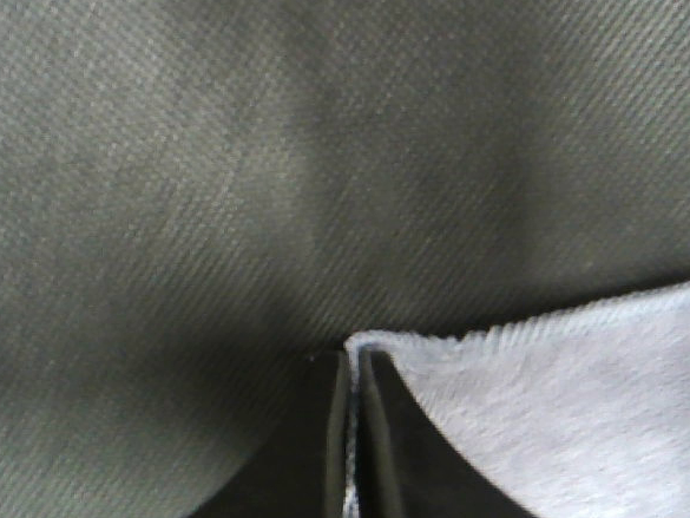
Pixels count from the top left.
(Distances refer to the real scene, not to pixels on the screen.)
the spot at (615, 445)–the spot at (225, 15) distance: 13 centimetres
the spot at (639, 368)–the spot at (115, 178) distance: 12 centimetres
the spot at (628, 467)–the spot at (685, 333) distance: 3 centimetres
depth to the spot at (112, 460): 13 centimetres
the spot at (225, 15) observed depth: 12 centimetres
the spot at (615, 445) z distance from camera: 13 centimetres
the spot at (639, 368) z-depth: 13 centimetres
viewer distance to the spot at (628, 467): 13 centimetres
